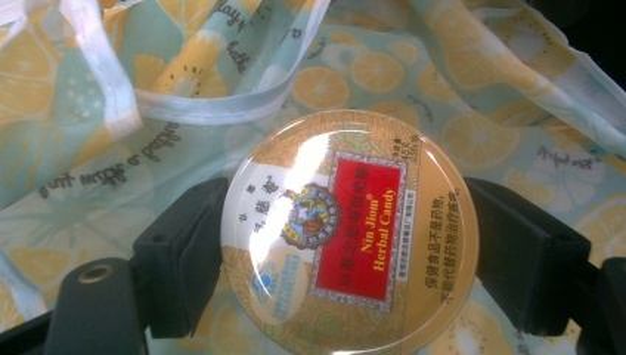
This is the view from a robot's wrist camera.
Next, the distance between the round candy tin at pixel (347, 237) and point (288, 190).
=> 0.018 m
Camera distance of the round candy tin at pixel (347, 237)?
Options: 0.018 m | 0.037 m | 0.075 m | 0.009 m
=> 0.075 m
Checking: how far is point (352, 308) from point (279, 339)?
=> 0.017 m
How far do you reckon point (387, 185) is from point (504, 269)?
Options: 0.034 m | 0.074 m
=> 0.034 m
If I'm looking through this camera, how far away is point (279, 339)?
Options: 0.070 m | 0.042 m
=> 0.070 m
How far does the camera sit from point (346, 221)?
Options: 0.670 m | 0.077 m | 0.325 m | 0.158 m
=> 0.077 m
How far into the scene is point (387, 185), counting from the camera?
Options: 0.254 m | 0.079 m | 0.044 m | 0.142 m
=> 0.079 m
Determine the distance from point (346, 221) to point (578, 280).
Options: 0.049 m | 0.077 m | 0.031 m
=> 0.049 m
